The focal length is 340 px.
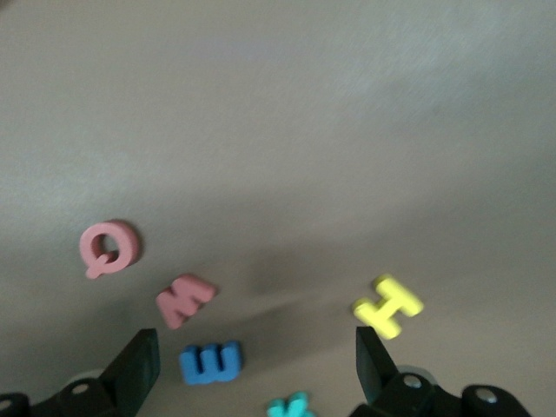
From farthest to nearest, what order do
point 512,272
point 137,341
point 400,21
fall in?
point 512,272 > point 400,21 > point 137,341

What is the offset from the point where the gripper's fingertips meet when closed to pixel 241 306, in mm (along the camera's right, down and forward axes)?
(-14, 3, 55)

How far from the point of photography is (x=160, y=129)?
0.200m

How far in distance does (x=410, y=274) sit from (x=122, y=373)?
169 mm

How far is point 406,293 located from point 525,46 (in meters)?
0.156

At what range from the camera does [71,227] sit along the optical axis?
212 millimetres

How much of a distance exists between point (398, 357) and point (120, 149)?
222 mm

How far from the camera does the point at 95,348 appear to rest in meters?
0.227

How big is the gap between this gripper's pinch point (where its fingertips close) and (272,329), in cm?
6.1

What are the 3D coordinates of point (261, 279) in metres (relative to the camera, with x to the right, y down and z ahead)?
(-0.011, 0.044, 0.215)

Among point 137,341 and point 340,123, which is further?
point 340,123

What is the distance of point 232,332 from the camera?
0.730 ft

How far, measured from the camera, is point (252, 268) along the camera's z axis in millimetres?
214

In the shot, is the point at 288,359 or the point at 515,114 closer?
the point at 515,114

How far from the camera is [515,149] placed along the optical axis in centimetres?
19.6

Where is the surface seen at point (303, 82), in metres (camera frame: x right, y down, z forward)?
(0.014, -0.073, 0.193)

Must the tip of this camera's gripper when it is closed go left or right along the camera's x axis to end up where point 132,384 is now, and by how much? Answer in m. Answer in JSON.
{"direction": "left", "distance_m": 0.043}

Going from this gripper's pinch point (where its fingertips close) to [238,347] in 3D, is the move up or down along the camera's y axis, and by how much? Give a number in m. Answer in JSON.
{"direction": "down", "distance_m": 0.033}

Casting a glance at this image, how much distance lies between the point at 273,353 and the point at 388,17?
0.217m

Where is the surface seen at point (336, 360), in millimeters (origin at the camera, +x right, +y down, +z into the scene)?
(38, 101, 224)

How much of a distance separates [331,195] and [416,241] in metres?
0.061

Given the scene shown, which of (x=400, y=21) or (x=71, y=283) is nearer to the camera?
(x=400, y=21)

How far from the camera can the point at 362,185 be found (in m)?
0.203

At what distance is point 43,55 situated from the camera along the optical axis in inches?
7.61

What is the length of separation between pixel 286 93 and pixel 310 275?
0.368 feet

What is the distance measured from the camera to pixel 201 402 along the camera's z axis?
23.3 cm

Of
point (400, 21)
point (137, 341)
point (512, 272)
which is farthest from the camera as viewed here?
point (512, 272)
